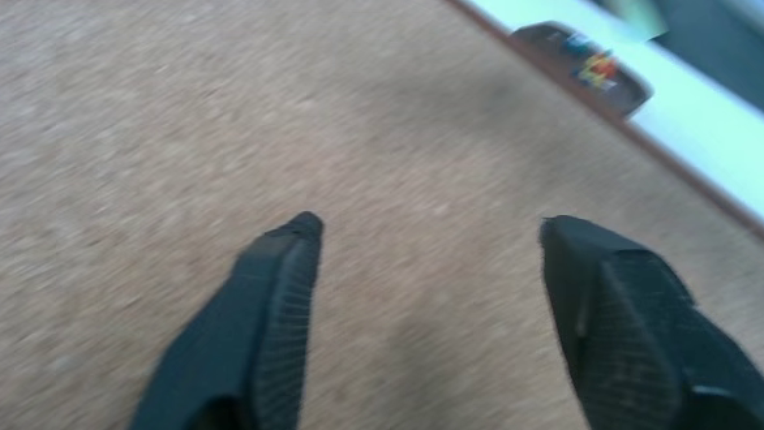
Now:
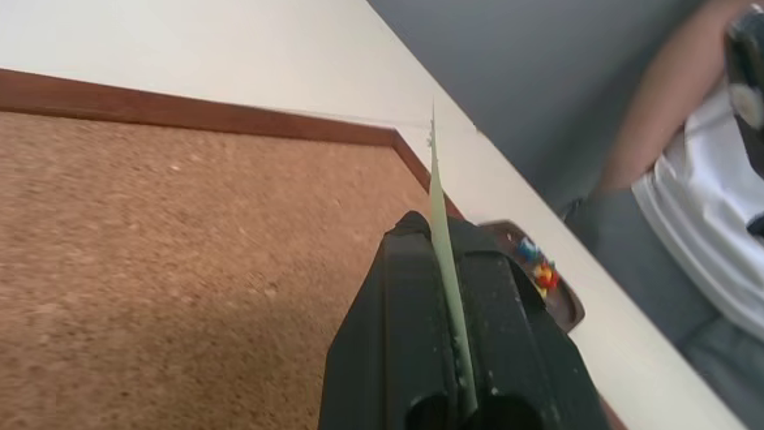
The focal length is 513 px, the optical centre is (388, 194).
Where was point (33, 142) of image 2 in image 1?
[53, 16]
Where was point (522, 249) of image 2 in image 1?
[572, 45]
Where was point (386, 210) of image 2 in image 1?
[413, 27]
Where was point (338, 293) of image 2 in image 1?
[375, 98]
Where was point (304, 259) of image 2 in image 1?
[334, 75]
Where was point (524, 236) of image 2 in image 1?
[574, 32]
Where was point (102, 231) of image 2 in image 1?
[136, 74]
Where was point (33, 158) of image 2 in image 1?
[57, 28]
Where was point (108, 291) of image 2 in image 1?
[155, 116]
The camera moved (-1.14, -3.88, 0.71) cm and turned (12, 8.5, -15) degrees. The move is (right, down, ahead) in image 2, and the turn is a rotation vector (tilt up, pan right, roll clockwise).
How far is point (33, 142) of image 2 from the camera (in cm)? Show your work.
Same point in image 1: (53, 16)
Lens distortion: small
With the camera's turn undone = (53, 16) rotated by (-12, -8.5, 15) degrees = (10, 25)
Disparity in y = 25 - 142 = -117 px
Pixels from centre = 25 - 194 = -169 px
Depth = (focal length * move down - pixels from centre * move ahead) / disparity = (513 * (-3.88) - (-169) * 0.71) / (-117) = (-1990.44 - (-119.99)) / (-117) = -1870.45 / (-117) = 16.0 cm
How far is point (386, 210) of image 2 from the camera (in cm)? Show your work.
Same point in image 1: (413, 27)
Lens distortion: small
With the camera's turn undone = (413, 27) rotated by (-12, -8.5, 15) degrees = (365, 141)
Disparity in y = 141 - 210 = -69 px
Pixels from centre = 141 - 194 = -53 px
Depth = (focal length * move down - pixels from centre * move ahead) / disparity = (513 * (-3.88) - (-53) * 0.71) / (-69) = (-1990.44 - (-37.63)) / (-69) = -1952.81 / (-69) = 28.3 cm
